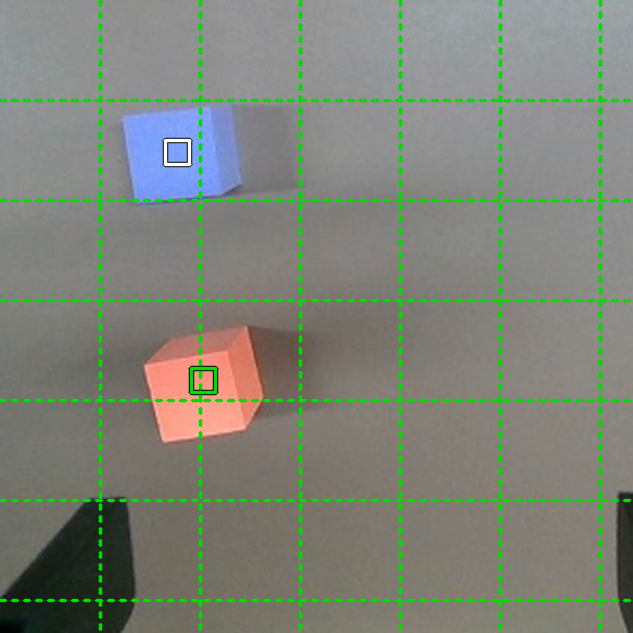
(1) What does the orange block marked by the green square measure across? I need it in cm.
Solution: approximately 8.2 cm
